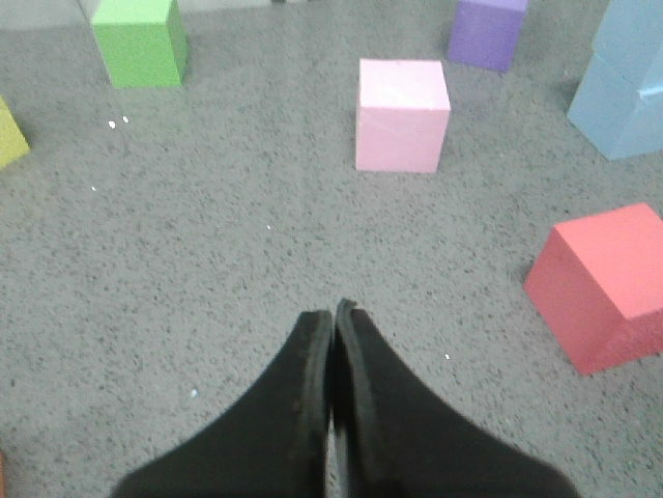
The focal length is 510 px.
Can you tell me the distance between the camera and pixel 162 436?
0.853ft

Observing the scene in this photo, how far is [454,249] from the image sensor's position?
343 millimetres

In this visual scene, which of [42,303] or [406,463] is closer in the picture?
[406,463]

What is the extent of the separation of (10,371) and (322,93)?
1.042 ft

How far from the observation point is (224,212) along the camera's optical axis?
0.363m

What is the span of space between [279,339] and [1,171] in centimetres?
26.0

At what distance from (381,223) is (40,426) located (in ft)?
0.762

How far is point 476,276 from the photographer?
32.9 cm

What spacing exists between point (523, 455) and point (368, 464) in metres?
0.019

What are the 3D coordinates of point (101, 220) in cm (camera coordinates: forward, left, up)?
(35.7, 16.1, 0.4)

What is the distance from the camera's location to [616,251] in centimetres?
26.7

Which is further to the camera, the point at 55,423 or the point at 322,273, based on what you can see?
the point at 322,273

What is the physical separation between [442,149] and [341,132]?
85 millimetres

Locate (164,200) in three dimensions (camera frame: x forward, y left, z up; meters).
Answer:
(0.370, 0.122, 0.018)

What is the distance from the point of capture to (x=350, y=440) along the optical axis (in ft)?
0.279

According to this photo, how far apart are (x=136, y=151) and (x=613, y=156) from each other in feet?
1.237

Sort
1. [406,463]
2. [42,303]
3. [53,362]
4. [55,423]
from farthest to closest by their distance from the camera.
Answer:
1. [42,303]
2. [53,362]
3. [55,423]
4. [406,463]

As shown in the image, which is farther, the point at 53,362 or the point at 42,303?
the point at 42,303

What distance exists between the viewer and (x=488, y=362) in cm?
28.9

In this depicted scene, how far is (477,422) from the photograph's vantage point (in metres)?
0.266

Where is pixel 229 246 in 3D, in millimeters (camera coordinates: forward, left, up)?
(342, 69, -14)

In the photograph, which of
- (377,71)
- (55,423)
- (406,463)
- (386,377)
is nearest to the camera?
(406,463)

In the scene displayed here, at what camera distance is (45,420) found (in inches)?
10.41
